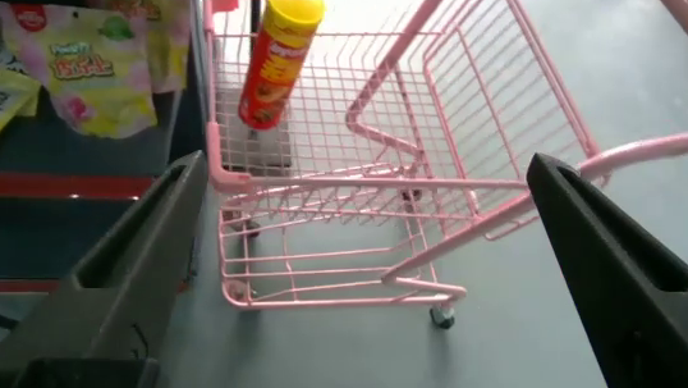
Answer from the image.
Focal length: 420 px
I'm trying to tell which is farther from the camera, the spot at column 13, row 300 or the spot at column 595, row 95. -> The spot at column 595, row 95
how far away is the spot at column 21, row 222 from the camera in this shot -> 93.9 cm
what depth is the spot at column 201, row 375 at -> 103.0 cm
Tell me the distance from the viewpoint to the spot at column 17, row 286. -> 91.1 cm
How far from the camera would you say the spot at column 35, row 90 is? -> 64.8 cm
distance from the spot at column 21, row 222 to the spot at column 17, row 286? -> 14.2 cm
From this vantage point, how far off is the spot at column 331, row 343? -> 113.9 cm
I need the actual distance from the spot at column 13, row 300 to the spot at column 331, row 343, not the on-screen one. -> 76.3 cm
